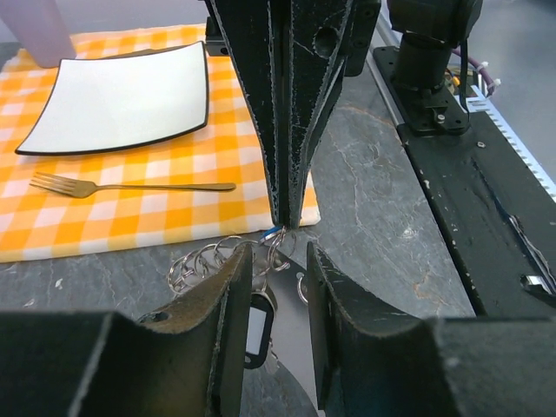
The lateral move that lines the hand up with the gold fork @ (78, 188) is 21.7cm to the left.
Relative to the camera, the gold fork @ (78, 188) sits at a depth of 36.1cm.
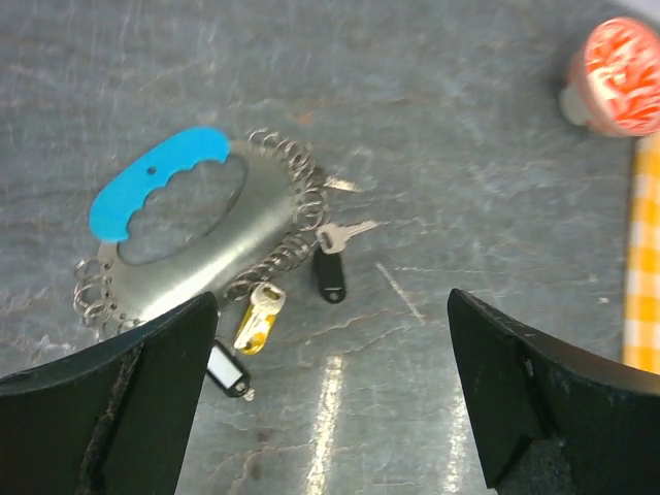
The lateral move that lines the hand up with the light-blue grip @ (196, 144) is 10.3cm to the left.
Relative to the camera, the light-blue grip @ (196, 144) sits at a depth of 30.4cm.
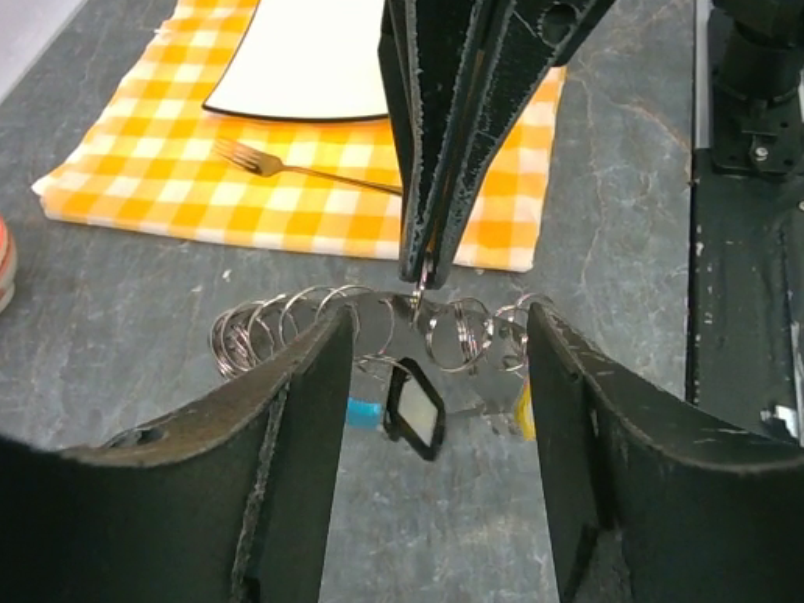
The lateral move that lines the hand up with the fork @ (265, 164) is 15.6cm to the left.
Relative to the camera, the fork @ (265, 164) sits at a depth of 53.8cm.
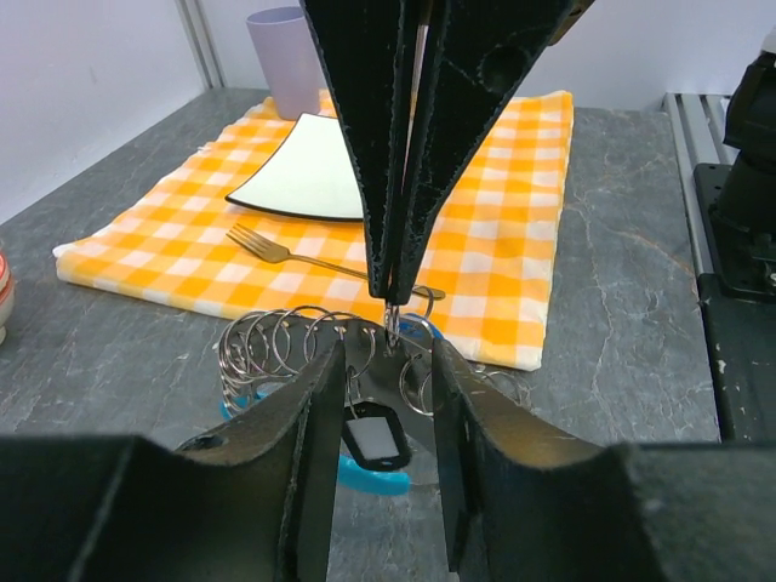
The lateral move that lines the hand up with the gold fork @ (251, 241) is 13.4cm to the left.
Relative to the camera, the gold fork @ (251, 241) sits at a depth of 44.9cm.
